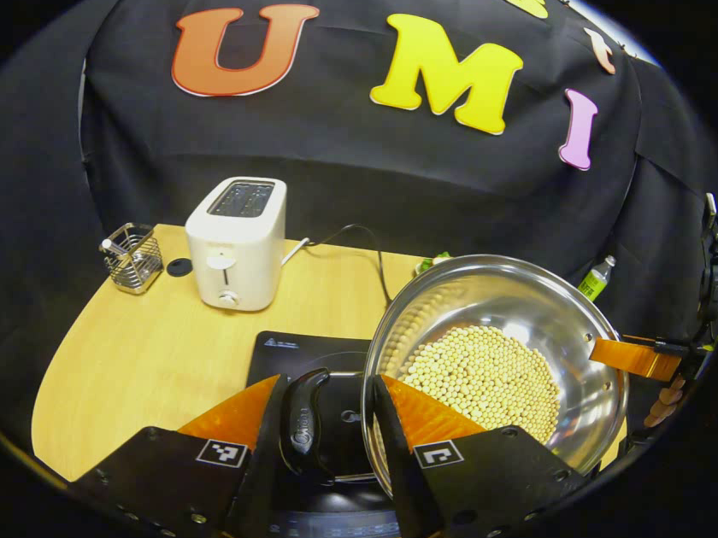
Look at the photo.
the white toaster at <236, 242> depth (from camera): 298 mm
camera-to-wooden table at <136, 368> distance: 247 mm
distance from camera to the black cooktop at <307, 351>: 310 mm
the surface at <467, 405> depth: 184 mm
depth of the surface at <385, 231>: 667 mm
